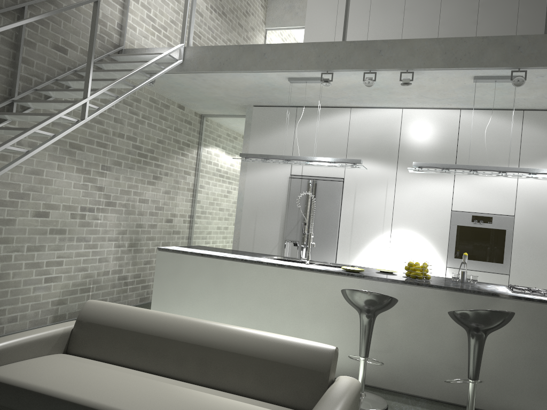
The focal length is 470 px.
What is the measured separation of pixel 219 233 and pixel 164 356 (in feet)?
15.4

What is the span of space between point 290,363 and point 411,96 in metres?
3.94

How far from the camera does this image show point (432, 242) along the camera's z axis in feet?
19.3

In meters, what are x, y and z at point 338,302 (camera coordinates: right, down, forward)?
(0.60, 0.90, 4.34)

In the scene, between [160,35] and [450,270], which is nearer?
[450,270]

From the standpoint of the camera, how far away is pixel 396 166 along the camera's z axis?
240 inches

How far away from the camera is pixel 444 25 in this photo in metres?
8.04

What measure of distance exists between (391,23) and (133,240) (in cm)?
575

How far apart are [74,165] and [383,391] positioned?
13.1ft

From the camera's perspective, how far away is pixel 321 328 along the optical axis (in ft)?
14.4

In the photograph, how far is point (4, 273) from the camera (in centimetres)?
457

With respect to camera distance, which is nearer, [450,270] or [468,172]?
[468,172]

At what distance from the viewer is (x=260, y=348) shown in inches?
110

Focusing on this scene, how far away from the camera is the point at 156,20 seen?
6.49m

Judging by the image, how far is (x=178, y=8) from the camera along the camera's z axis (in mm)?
6958

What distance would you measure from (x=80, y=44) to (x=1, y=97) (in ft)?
4.01

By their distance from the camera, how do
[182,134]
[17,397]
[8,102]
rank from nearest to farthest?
1. [17,397]
2. [8,102]
3. [182,134]

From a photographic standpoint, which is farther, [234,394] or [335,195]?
[335,195]

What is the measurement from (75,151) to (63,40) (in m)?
1.18

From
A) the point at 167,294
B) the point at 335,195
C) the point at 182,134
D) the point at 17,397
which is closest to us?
the point at 17,397

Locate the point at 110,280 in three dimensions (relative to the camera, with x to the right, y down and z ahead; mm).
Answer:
(-2081, 967, 6060)

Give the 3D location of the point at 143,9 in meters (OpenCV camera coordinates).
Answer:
(-1.71, -2.56, 6.21)

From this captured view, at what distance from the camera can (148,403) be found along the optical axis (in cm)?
239
